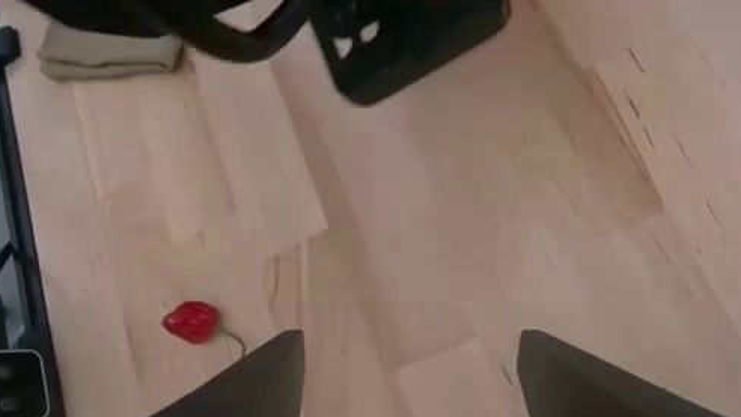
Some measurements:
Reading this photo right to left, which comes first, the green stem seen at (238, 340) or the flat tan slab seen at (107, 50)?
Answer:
the green stem
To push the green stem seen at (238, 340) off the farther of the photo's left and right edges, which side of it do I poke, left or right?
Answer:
left
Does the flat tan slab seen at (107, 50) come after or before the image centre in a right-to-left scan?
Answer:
after
